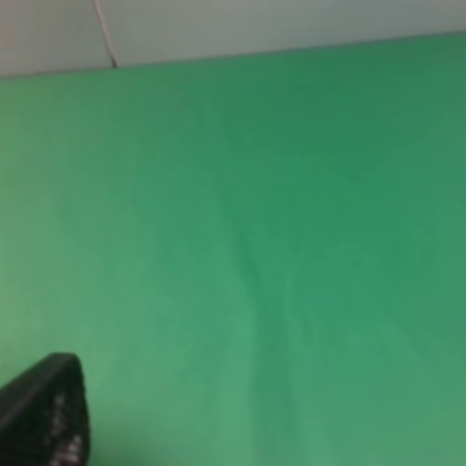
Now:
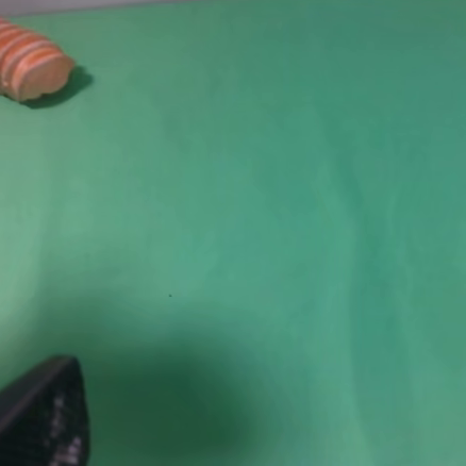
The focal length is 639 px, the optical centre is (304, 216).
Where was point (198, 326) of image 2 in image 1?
[104, 431]
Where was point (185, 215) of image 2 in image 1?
[87, 311]
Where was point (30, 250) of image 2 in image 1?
out of view
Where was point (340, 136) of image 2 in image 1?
[240, 219]
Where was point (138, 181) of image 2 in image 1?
[37, 275]
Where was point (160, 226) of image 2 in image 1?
[61, 324]
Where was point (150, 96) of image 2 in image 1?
[46, 179]
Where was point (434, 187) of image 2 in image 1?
[328, 270]
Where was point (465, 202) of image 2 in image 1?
[356, 284]
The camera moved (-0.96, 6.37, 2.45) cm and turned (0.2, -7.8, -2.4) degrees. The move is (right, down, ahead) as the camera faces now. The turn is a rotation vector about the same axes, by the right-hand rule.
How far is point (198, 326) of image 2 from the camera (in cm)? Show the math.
Match in image 1: (104, 431)
Lens distortion: small
Without the rotation = (104, 431) rotated by (-0.2, 7.8, 2.4) degrees = (187, 420)
Disparity in y = 420 - 326 = 94 px
Pixels from centre = 420 - 216 = 204 px
Depth = (focal length · move down - pixels from centre · move ahead) / disparity = (639 · 6.37 - 204 · 2.45) / 94 = (4070.43 - 499.8) / 94 = 3570.63 / 94 = 38.0 cm
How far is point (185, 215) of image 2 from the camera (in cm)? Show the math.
Match in image 1: (87, 311)
Lens distortion: small
Without the rotation = (87, 311) rotated by (-0.2, 7.8, 2.4) degrees = (177, 303)
Disparity in y = 303 - 215 = 88 px
Pixels from centre = 303 - 216 = 87 px
Depth = (focal length · move down - pixels from centre · move ahead) / disparity = (639 · 6.37 - 87 · 2.45) / 88 = (4070.43 - 213.15) / 88 = 3857.28 / 88 = 43.8 cm
